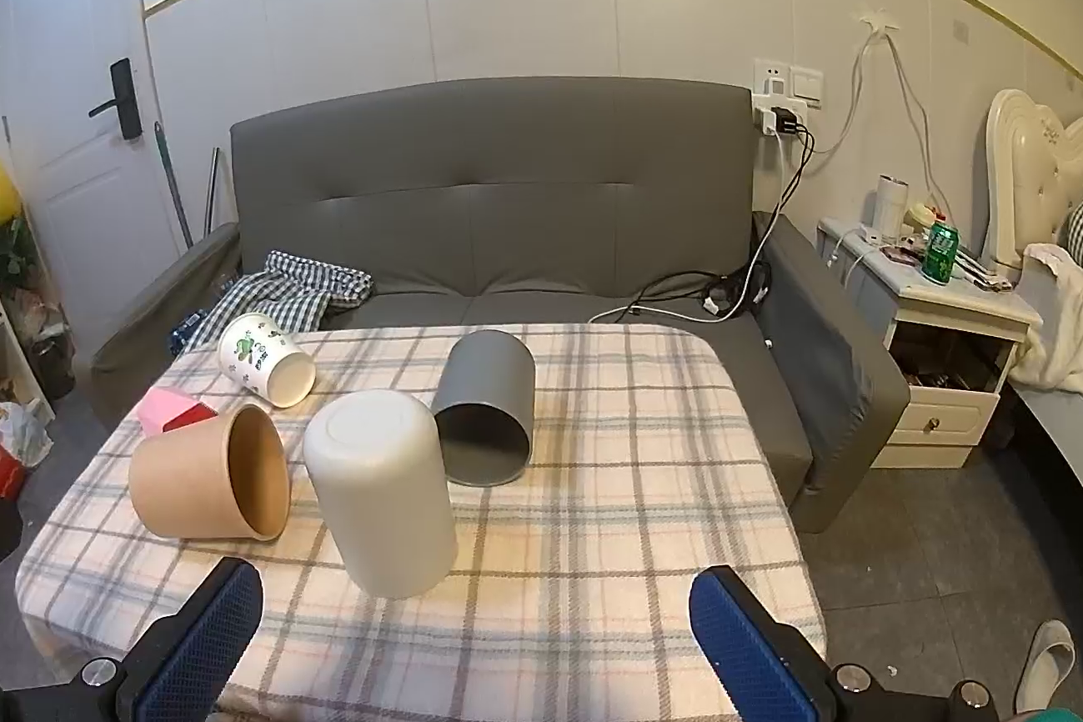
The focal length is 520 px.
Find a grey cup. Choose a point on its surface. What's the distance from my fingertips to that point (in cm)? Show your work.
Where the fingertips would meet: at (483, 557), depth ≈ 12.9 cm
Grey cup: at (485, 392), depth ≈ 31.4 cm
Ahead = object depth − fingertip depth = 31.4 − 12.9 = 18.5 cm
Right of the fingertips ≈ 0.3 cm
Down from the fingertips ≈ -5.1 cm
Straight-line distance = √(ahead² + right² + down²) = √(18.5² + 0.3² + (-5.1)²) = 19.2 cm
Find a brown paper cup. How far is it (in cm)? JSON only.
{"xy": [212, 478], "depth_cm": 26.7}
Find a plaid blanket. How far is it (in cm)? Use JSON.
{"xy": [554, 644], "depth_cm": 24.6}
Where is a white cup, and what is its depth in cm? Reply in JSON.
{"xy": [258, 354], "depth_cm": 41.1}
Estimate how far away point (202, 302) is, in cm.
103.9
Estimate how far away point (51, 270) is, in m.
1.43
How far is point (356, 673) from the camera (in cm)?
23.9
